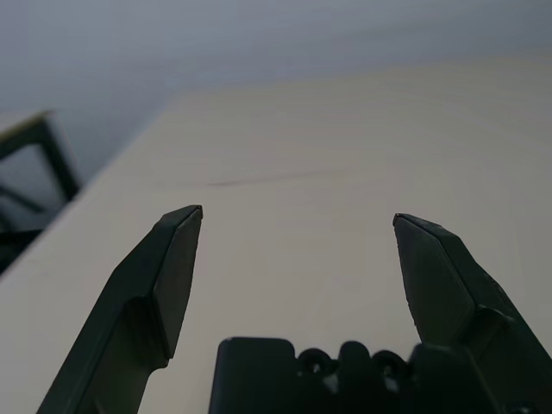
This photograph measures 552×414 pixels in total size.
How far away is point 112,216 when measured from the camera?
0.43 metres

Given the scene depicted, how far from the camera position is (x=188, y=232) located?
110 millimetres

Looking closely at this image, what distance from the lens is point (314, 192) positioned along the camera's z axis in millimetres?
406

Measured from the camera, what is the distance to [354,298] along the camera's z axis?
0.854 ft

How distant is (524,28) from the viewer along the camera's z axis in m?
0.84

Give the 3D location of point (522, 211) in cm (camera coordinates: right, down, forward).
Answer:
(22.9, 0.5, 31.4)

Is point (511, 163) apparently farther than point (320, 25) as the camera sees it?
No

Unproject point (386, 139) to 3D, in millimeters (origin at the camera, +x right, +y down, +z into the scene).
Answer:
(163, -99, 500)

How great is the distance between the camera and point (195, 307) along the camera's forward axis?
278 mm

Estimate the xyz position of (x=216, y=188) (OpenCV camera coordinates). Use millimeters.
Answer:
(-80, -25, 456)

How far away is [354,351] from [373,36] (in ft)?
3.19

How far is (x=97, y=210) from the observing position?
45.3 cm

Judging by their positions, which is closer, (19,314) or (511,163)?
(19,314)

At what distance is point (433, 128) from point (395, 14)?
19.80 inches

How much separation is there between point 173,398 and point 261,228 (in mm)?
184

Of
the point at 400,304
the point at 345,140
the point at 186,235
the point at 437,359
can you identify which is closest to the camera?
the point at 437,359

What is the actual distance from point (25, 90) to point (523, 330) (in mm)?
1366

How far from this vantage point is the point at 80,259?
14.25 inches

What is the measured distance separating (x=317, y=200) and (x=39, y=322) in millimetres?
290

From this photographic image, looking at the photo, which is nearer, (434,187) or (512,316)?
(512,316)

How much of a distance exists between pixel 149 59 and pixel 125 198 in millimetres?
671

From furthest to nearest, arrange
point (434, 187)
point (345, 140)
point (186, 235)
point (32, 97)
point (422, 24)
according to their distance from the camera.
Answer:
point (32, 97)
point (422, 24)
point (345, 140)
point (434, 187)
point (186, 235)

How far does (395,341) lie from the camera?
22.4cm
